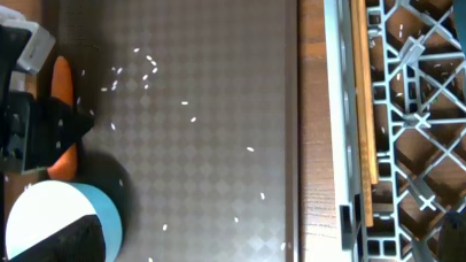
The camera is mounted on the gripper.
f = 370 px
Does the end effector need a leftward or rightward shift to align with the thin wooden stick at pixel (367, 100)?

right

My fingers vs the tray at pixel (171, 10): how far apart, left to right (mm)? Leave out the unit. Positive means right.

-111

Moving forward 300 mm along where it's aimed, does the hand stay short of the thin wooden stick at pixel (367, 100)? (yes/no)

no

Tell me whether the jaws would still fall short of the tray at pixel (171, 10) once pushed 700 mm along their axis. (yes/no)

no

In the gripper frame, what's the up/down move from the current aim to the tray at pixel (171, 10) (mm)? Leave out the unit. Count up as positive.

1

